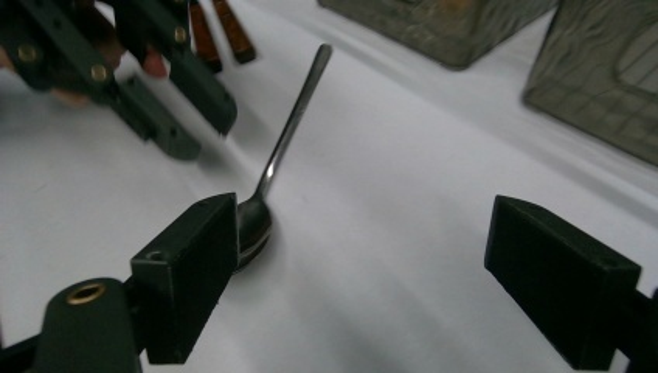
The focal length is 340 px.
Looking through the camera, pixel (337,94) is about 8.3 inches away.
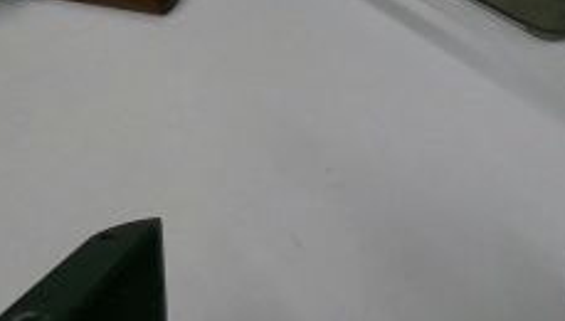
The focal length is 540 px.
Looking through the camera, pixel (3,196) is about 7.4 inches away.
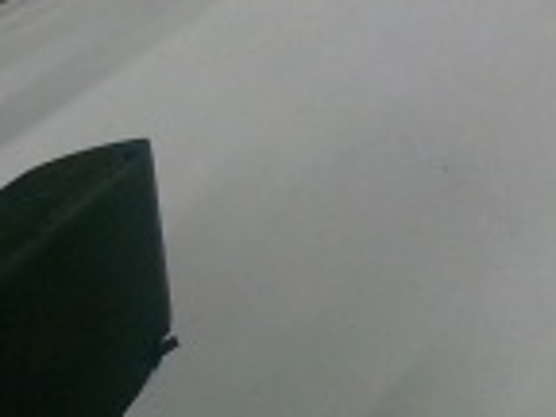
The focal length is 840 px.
Looking through the camera, pixel (13,322) is about 2.9 inches away.
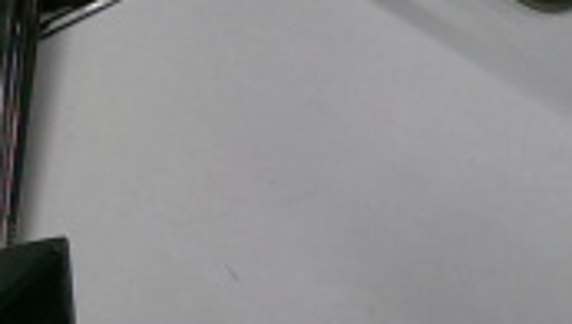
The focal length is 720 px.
Looking through the camera, pixel (305,130) is about 7.8 inches away.
